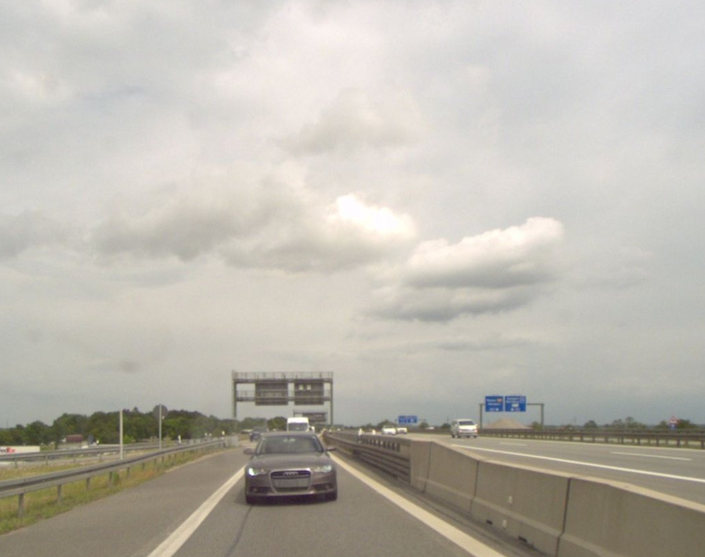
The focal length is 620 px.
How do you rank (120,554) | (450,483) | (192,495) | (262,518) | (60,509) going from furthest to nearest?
(192,495)
(60,509)
(450,483)
(262,518)
(120,554)

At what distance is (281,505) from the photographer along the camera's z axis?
40.1 feet

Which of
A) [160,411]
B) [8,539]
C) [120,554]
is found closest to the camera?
[120,554]

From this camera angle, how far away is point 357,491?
1433 cm

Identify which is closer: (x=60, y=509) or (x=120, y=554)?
(x=120, y=554)

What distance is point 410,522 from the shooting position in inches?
386

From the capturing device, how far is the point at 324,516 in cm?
1049

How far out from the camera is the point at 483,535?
28.0ft

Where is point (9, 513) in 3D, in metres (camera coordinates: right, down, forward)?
(-7.40, 4.87, 11.77)

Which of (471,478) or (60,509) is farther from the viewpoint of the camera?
(60,509)

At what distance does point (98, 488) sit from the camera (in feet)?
53.0

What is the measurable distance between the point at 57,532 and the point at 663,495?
1212 cm

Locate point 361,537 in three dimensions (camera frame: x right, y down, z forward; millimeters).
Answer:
(127, 3771, 8598)

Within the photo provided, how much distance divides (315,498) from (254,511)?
7.28 feet

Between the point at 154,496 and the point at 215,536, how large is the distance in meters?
6.95

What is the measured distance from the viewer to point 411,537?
8.44 meters

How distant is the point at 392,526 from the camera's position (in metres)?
9.46

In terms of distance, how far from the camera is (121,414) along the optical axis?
24.2 meters

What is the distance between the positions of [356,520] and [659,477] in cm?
1056

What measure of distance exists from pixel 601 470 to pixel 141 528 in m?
14.9

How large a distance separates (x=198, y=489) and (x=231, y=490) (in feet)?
3.96

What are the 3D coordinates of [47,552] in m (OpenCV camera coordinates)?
(-4.37, 3.80, 7.76)

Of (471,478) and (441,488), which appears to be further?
(441,488)
